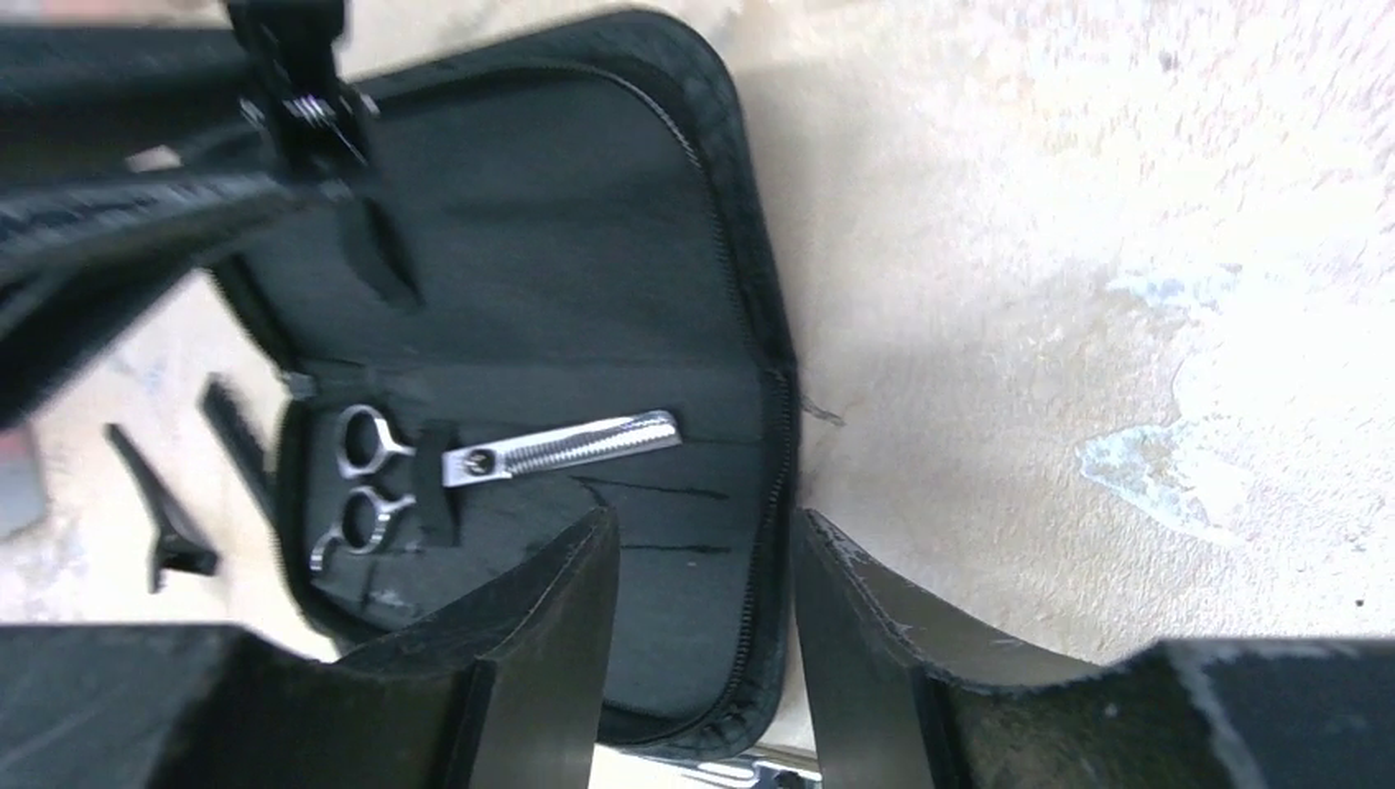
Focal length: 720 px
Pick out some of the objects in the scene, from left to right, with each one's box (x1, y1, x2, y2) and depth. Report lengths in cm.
- black hair clip: [105, 424, 220, 593]; 32.3 cm
- black comb: [201, 376, 275, 523]; 31.6 cm
- black zippered case: [211, 12, 798, 759]; 18.5 cm
- silver thinning scissors: [309, 404, 681, 574]; 20.6 cm

